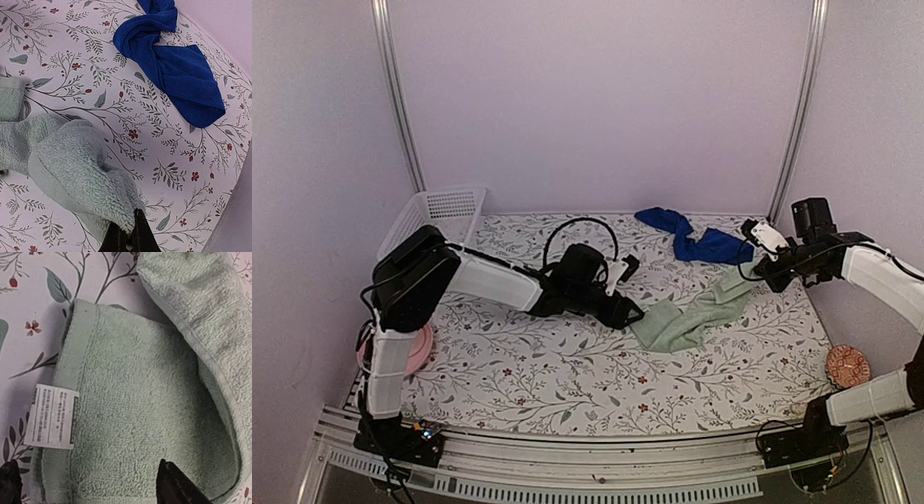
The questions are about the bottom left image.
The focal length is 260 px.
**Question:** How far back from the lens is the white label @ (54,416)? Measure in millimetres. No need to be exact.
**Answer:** 124

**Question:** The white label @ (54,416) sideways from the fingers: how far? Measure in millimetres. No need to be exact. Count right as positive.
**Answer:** -17

